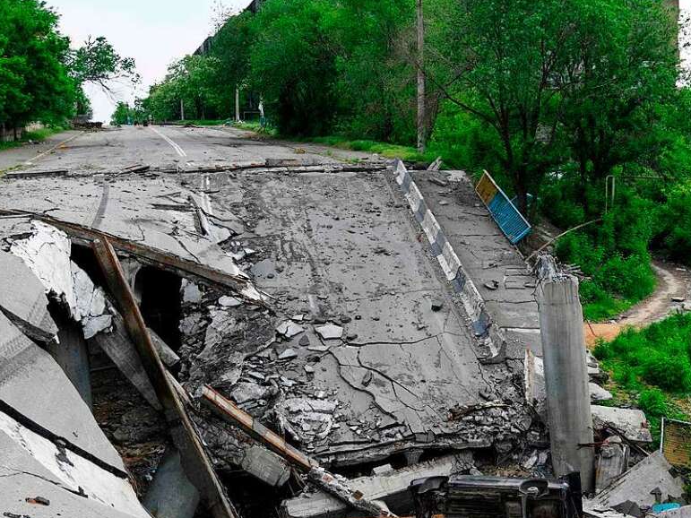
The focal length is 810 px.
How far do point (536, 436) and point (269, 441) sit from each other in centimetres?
354

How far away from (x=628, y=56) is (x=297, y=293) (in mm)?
10270

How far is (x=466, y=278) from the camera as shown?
541 inches

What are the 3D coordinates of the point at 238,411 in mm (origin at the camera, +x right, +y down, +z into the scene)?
(-1320, 1896, 10181)

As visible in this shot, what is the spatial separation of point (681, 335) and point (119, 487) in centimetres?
1117

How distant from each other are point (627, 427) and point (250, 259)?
6.87 meters

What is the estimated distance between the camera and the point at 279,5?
3668cm

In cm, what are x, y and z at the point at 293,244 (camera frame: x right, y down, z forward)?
(-95, -27, 1501)

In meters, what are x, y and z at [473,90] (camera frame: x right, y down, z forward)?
(3.14, -4.14, 19.81)

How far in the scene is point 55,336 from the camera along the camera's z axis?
860cm

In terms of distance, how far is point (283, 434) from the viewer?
33.6ft

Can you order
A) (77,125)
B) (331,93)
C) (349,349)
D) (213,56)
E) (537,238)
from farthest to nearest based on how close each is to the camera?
(77,125) > (213,56) > (331,93) > (537,238) > (349,349)

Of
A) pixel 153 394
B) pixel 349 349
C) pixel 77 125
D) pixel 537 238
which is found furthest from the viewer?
pixel 77 125

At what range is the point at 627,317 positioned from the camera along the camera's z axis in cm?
1674

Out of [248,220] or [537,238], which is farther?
[537,238]

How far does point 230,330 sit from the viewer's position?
12156mm

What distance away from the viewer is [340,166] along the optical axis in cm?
1904

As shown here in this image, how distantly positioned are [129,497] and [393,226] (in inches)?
373

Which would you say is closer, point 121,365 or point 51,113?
point 121,365

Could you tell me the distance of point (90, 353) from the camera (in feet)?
34.7

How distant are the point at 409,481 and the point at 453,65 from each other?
40.6 feet

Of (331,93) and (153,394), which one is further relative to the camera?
(331,93)

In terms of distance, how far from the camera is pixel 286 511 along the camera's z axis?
917 cm
